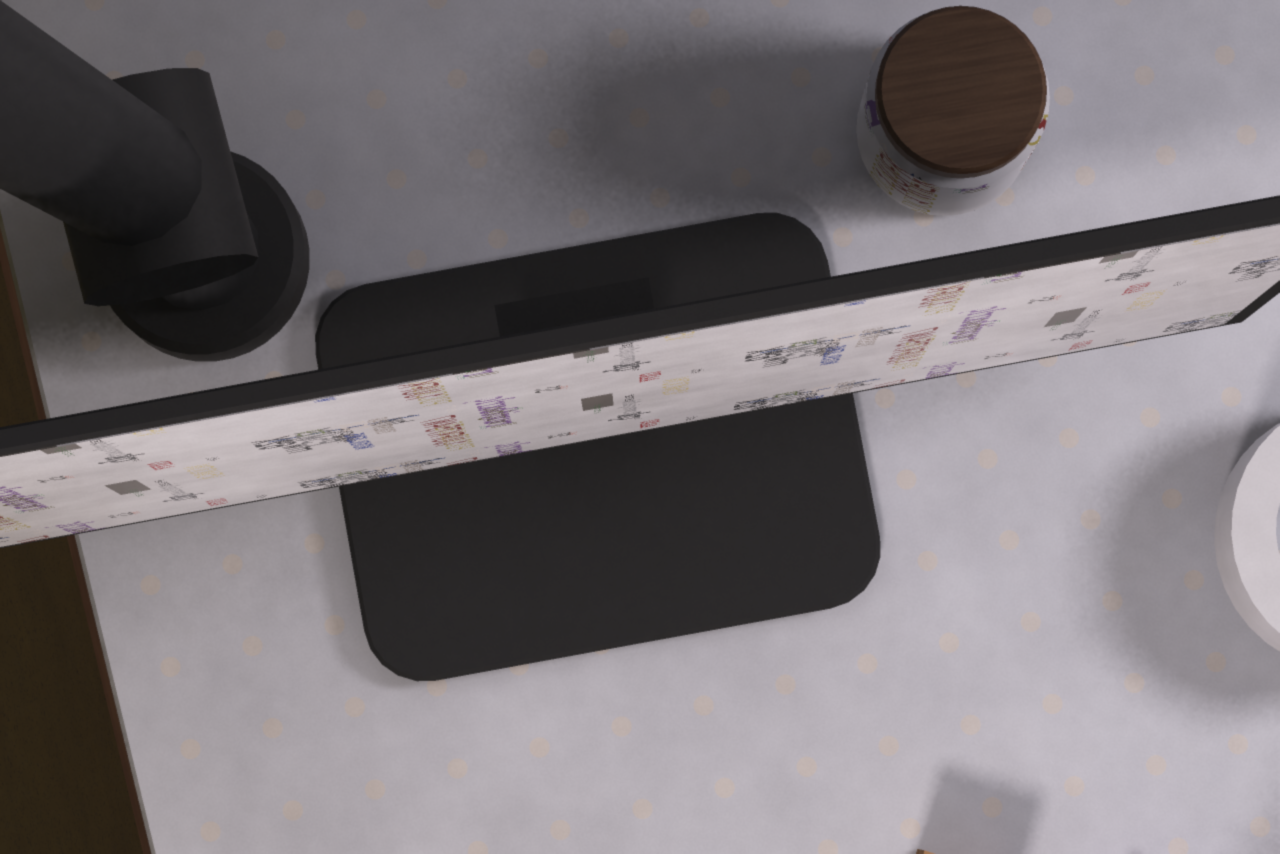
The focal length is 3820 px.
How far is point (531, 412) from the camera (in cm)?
138.0
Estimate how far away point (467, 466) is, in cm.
160.4
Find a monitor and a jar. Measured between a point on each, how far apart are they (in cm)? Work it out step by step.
Monitor: at (637, 495), depth ~ 160.3 cm
Jar: at (952, 110), depth ~ 152.7 cm
Offset in the image plane ~ 20.0 cm
Depth offset = 160.3 - 152.7 = 7.6 cm
Distance = sqrt(offset in the image plane**2 + depth offset**2) = sqrt(20.0**2 + 7.6**2) = 21.4 cm
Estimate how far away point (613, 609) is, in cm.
159.9
